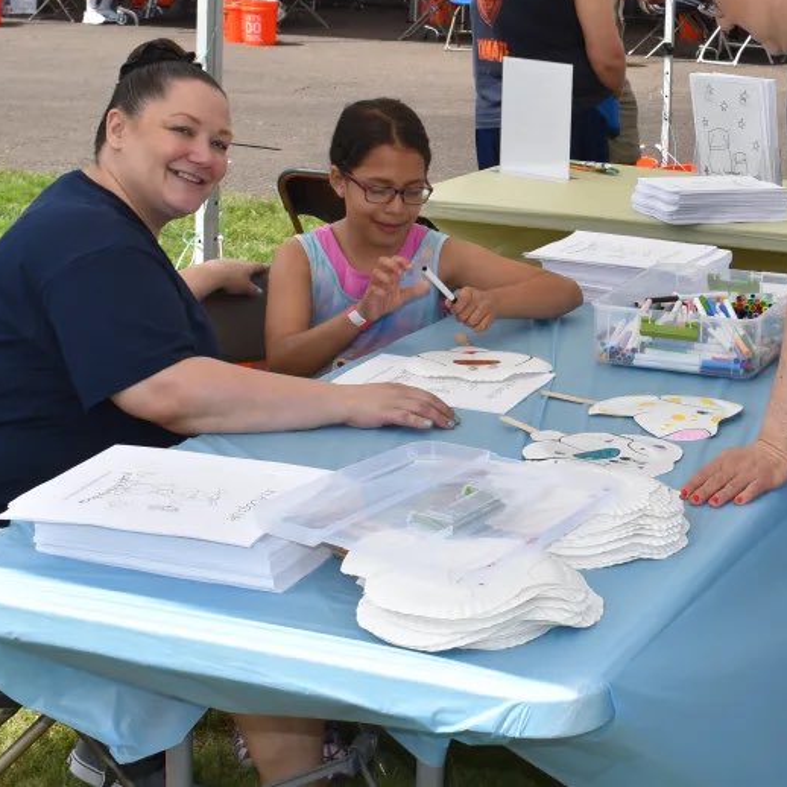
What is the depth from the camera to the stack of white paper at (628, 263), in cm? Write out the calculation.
Edges: (527, 253), (725, 273)
Physical size across the view ≈ 38.7 cm
Size in pixels = sqrt((725 - 527)^2 + (273 - 253)^2) = 199 px
Focal length ≈ 1690 px
Depth = focal length * physical size / size in pixels = 1690 * 38.7 / 199 = 328.7 cm
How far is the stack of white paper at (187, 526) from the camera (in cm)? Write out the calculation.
Edges: (5, 512), (331, 554)
Physical size across the view ≈ 35.3 cm
Size in pixels = sqrt((331 - 5)^2 + (554 - 512)^2) = 329 px
Depth = focal length * physical size / size in pixels = 1690 * 35.3 / 329 = 181.3 cm
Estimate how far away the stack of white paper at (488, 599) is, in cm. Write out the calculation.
Edges: (357, 584), (604, 604)
Physical size across the view ≈ 24.3 cm
Size in pixels = sqrt((604 - 357)^2 + (604 - 584)^2) = 248 px
Depth = focal length * physical size / size in pixels = 1690 * 24.3 / 248 = 165.6 cm
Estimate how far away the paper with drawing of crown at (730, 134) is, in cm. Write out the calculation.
Edges: (735, 74), (735, 174)
Physical size across the view ≈ 24.8 cm
Size in pixels = 174 - 74 = 100 px
Depth = focal length * physical size / size in pixels = 1690 * 24.8 / 100 = 419.1 cm
